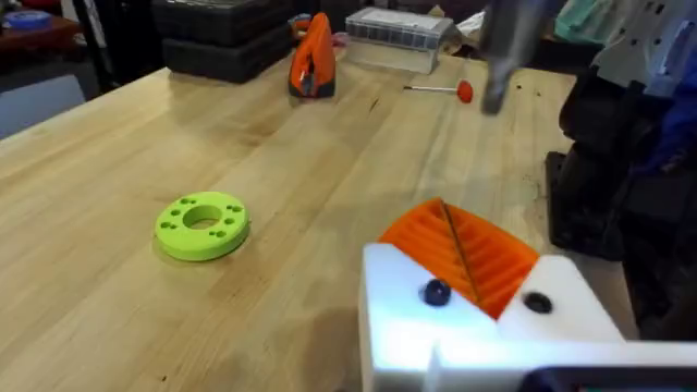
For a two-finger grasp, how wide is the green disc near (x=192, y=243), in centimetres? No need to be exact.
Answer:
Around 9 centimetres.
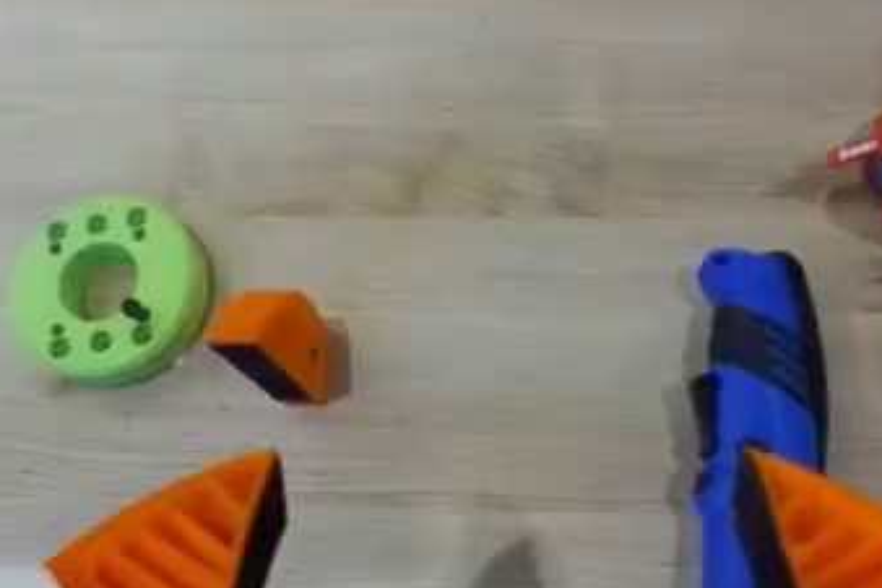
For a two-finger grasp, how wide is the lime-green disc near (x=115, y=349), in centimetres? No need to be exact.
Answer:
Around 9 centimetres.
